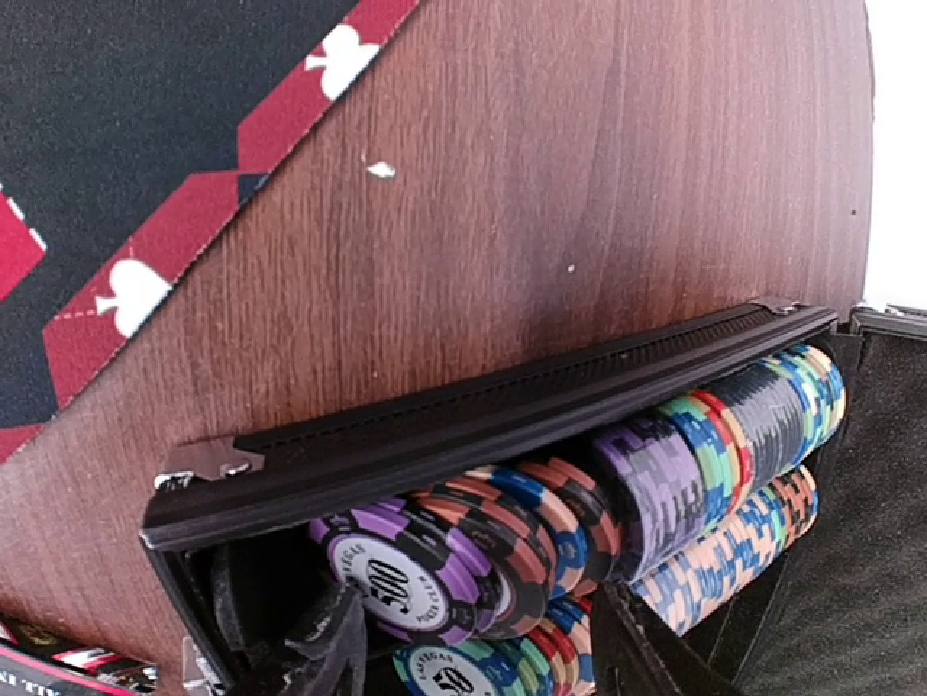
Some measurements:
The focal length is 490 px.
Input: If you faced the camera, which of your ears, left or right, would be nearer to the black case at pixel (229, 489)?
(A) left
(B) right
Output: B
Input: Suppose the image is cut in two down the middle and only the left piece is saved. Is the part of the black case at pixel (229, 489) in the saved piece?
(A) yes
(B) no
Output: A
